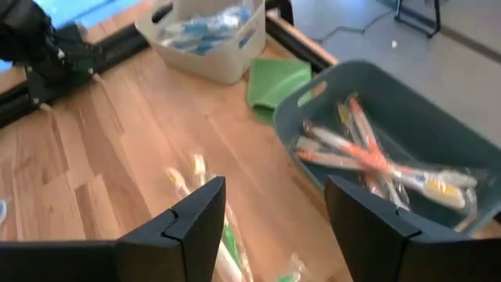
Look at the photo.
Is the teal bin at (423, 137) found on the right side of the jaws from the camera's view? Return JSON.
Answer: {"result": true}
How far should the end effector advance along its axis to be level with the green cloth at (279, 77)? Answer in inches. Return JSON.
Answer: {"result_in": 12.2}
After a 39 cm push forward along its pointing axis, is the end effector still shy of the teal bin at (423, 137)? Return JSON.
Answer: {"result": false}
